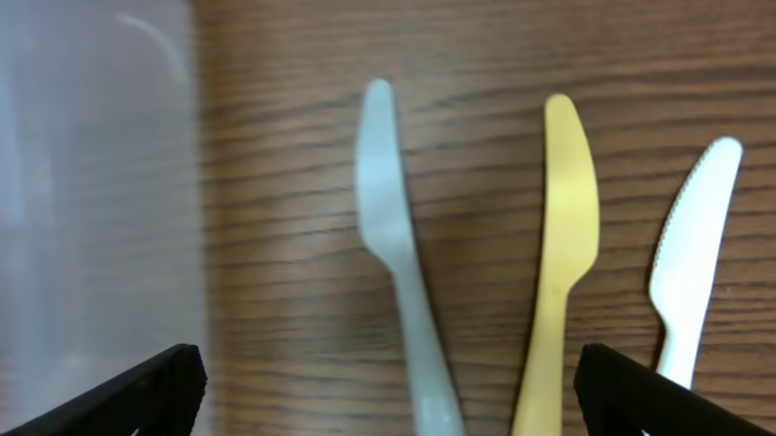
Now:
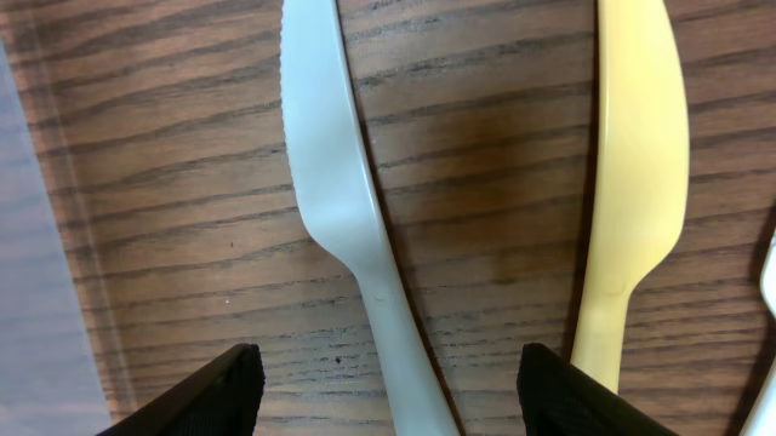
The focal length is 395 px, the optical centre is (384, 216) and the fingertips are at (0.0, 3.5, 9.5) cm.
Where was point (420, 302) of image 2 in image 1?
[435, 296]
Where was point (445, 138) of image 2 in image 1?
[454, 189]
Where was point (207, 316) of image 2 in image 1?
[286, 298]
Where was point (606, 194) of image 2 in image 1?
[551, 229]
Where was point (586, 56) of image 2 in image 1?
[538, 147]
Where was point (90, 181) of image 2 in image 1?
[225, 201]
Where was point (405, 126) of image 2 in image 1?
[430, 180]
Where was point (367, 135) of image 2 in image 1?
[407, 183]
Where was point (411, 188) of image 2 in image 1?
[432, 218]
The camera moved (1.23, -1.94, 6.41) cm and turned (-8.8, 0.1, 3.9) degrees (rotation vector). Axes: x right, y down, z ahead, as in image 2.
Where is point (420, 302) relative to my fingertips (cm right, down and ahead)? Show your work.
Match in image 1: (435, 296)
Lens distortion: small
Without the rotation = (435, 296) rotated by (8.8, -0.1, -3.9) degrees = (437, 231)
Parallax in y = 231 − 302 = -71 px
Pixels from centre = 231 − 216 = 15 px
Depth = (focal length × move down − pixels from centre × move ahead) / parallax = (395 × (-1.94) − 15 × 6.41) / (-71) = (-766.3 − 96.15) / (-71) = -862.45 / (-71) = 12.1 cm
Right of the camera = (x − centre x) × depth / focal length = (420 − 384) × 12.1 / 395 = 1.1 cm
Down from the camera = (y − centre y) × depth / focal length = (302 − 216) × 12.1 / 395 = 2.6 cm
Offset = (right, down, depth) − fingertips = (1.1, 2.6, 12.1) − (0.0, 3.5, 9.5) = (1.1, -0.9, 2.6) cm
Would the fingertips close on that exact spot? no
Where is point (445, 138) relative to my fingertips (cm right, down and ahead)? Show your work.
Match in image 1: (454, 189)
Lens distortion: small
Without the rotation = (454, 189) rotated by (8.8, -0.1, -3.9) degrees = (451, 122)
Parallax in y = 122 − 138 = -16 px
Pixels from centre = 122 − 216 = -94 px
Depth = (focal length × move down − pixels from centre × move ahead) / parallax = (395 × (-1.94) − (-94) × 6.41) / (-16) = (-766.3 − (-602.54)) / (-16) = -163.76 / (-16) = 10.2 cm
Right of the camera = (x − centre x) × depth / focal length = (445 − 384) × 10.2 / 395 = 1.6 cm
Down from the camera = (y − centre y) × depth / focal length = (138 − 216) × 10.2 / 395 = -2.0 cm
Offset = (right, down, depth) − fingertips = (1.6, -2.0, 10.2) − (0.0, 3.5, 9.5) = (1.6, -5.5, 0.7) cm
Would the fingertips close on that exact spot? no
